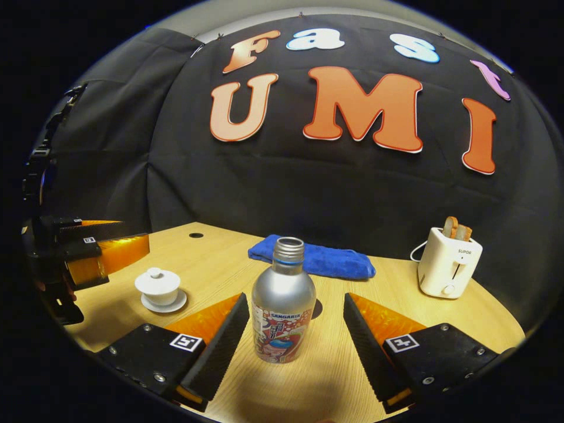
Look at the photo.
Looking through the camera, pixel (316, 261) is about 472 mm away.
The actual distance between pixel (242, 250) and pixel (334, 143) is close to 441 mm.
Of pixel (166, 264) and pixel (390, 294), the lower depth value goes to pixel (390, 294).
From the viewpoint of this photo, pixel (264, 280) is 156 mm away.
Pixel (334, 143) is at a depth of 487 mm.
From the lens, pixel (242, 250) is about 533 mm away.
